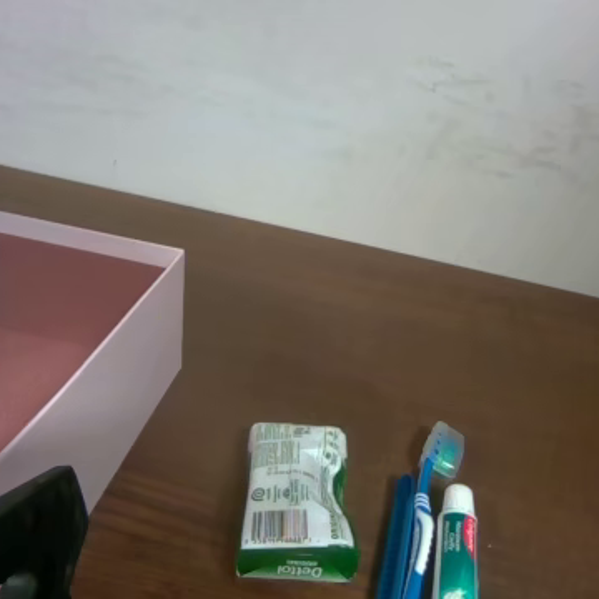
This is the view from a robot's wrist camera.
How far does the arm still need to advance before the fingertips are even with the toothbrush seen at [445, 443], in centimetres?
I'd say 20.2 cm.
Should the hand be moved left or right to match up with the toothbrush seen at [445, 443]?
Right.
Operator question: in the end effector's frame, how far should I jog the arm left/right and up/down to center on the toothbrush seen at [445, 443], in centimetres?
Go 6.3 cm to the right and 15.5 cm down.
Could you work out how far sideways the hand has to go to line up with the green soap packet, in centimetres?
About 2.1 cm to the left, I think.
